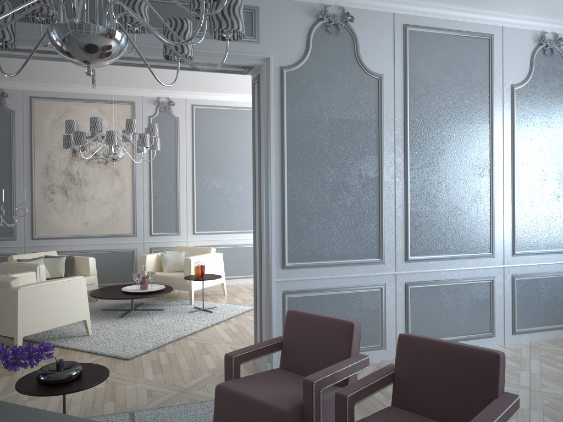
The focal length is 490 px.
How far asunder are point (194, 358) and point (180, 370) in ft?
0.89

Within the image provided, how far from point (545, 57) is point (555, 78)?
0.67 feet

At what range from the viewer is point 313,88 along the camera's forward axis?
3.54m

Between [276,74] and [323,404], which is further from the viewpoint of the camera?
[276,74]

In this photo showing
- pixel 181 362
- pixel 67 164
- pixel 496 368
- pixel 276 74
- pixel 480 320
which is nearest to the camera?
pixel 496 368

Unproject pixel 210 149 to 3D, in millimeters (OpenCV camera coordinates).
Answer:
(-1017, -754, 6960)

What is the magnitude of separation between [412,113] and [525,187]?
4.06ft

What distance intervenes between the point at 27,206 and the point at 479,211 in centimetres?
537

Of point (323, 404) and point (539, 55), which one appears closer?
point (323, 404)

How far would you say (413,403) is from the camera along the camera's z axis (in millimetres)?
2093

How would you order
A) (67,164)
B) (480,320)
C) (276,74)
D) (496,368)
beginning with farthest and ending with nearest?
(67,164) → (480,320) → (276,74) → (496,368)

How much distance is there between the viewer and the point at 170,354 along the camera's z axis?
3.92 meters

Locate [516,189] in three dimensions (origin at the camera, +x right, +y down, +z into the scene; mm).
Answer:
(1979, -107, 4105)

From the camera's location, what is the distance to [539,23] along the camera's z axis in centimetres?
415

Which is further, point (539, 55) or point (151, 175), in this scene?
point (151, 175)

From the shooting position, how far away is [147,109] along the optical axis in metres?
6.69

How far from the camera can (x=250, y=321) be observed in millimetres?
4931

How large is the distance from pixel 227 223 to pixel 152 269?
136 cm

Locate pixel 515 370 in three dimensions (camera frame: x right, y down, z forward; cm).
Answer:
(167, 120, 348)

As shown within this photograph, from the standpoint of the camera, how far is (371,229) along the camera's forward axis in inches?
145

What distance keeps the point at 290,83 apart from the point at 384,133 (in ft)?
2.71

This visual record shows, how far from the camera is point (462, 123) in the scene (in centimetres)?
393

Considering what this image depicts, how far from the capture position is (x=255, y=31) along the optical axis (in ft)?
11.1
